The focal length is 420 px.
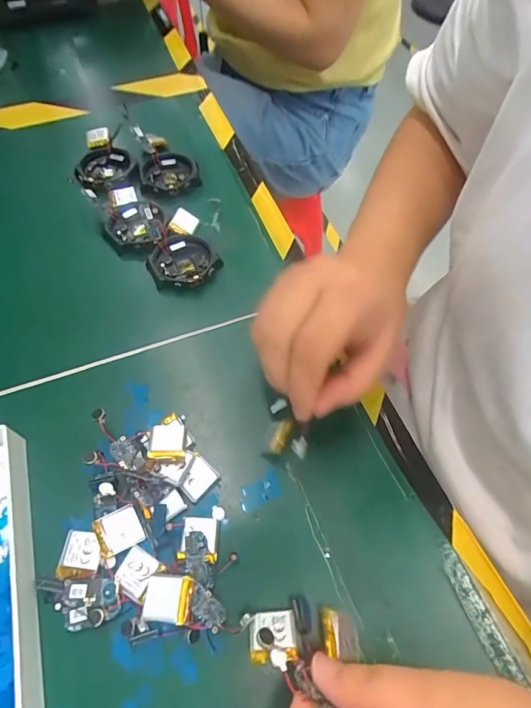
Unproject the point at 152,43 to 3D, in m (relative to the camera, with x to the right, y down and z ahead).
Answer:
(-0.140, -0.386, 0.523)

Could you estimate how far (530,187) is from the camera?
0.646 ft

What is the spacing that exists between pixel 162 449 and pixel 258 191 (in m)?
0.25

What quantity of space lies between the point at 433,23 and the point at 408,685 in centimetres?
273.0

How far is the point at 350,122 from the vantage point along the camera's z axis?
711mm

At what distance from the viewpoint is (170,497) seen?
24.2 centimetres

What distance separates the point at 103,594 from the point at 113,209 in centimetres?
28.2

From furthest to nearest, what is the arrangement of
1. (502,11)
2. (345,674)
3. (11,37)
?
1. (11,37)
2. (502,11)
3. (345,674)

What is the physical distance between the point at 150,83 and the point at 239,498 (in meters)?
0.45

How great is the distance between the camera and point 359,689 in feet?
0.55

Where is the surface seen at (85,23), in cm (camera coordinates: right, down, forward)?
(-23.0, -42.1, 53.6)

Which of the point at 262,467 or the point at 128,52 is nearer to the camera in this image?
the point at 262,467

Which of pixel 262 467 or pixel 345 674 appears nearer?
pixel 345 674

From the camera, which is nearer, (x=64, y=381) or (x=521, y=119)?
(x=521, y=119)

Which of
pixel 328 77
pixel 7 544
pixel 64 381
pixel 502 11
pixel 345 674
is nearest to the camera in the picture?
pixel 345 674

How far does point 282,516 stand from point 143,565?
80mm

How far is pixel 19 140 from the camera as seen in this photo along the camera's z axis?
1.358 feet

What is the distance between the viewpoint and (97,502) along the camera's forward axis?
0.24 meters

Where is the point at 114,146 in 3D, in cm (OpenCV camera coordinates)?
(-14.0, -19.2, 39.1)

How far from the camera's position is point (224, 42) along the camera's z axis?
0.64 metres

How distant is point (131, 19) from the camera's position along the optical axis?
0.62 meters

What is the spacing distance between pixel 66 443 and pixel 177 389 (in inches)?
2.98

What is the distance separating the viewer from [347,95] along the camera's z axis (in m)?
0.69
